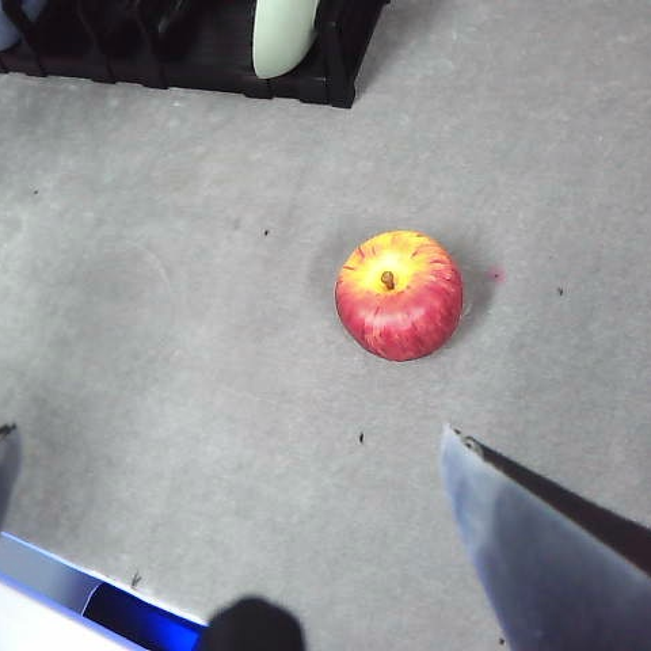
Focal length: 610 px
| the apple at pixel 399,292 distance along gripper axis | 20.1cm |
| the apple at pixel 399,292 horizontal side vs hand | right |
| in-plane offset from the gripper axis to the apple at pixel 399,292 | right: 8.4cm and down: 3.2cm |
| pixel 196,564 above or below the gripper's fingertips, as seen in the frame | below |
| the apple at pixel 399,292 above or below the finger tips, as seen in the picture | above |
